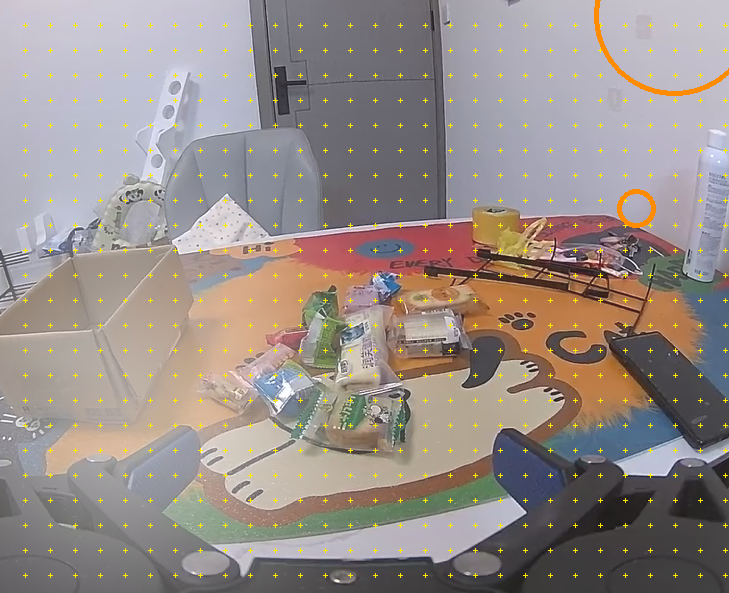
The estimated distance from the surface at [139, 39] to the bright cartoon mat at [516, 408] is 2.26 metres.
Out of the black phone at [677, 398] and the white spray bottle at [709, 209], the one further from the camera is the white spray bottle.
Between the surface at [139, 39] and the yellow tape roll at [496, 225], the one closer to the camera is the yellow tape roll at [496, 225].
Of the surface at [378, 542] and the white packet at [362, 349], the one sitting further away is the white packet at [362, 349].
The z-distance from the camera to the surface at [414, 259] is 0.69 metres.
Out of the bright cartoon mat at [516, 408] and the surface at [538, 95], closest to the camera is the bright cartoon mat at [516, 408].
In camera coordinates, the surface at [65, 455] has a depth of 0.33 metres.
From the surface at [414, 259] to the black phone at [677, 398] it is 0.43 metres.
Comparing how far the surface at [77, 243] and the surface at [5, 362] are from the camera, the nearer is the surface at [5, 362].
